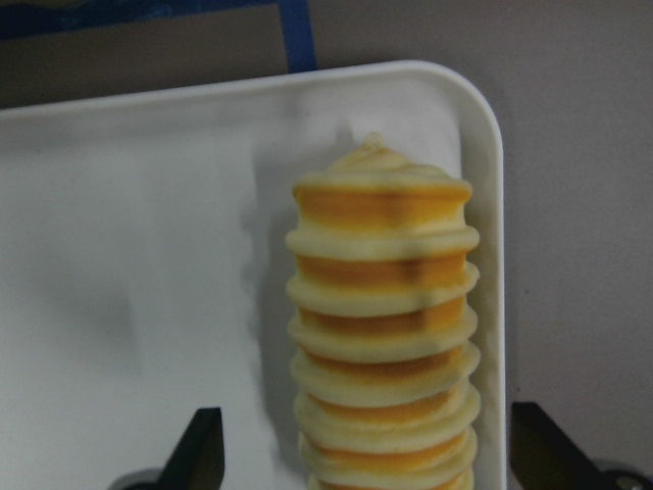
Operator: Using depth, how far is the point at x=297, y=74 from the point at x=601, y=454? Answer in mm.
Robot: 219
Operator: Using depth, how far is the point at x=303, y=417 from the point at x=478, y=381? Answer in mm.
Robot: 79
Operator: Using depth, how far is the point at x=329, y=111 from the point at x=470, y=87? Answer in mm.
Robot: 49
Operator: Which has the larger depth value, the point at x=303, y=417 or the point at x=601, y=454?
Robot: point at x=601, y=454
